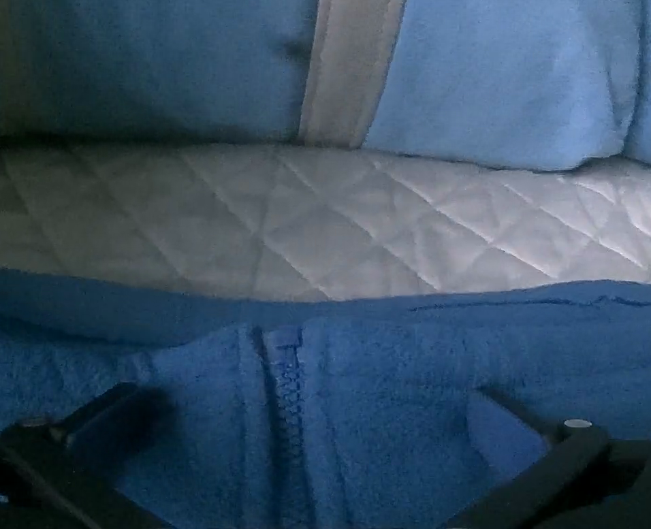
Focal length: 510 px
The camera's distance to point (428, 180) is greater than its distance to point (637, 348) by 139 mm.
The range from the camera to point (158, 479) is 119 mm.
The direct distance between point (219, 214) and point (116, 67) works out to 99 mm.
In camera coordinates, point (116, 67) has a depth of 234 mm.
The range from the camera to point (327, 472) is 120 mm.
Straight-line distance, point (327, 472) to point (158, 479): 45 mm.
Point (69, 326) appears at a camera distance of 154 mm.
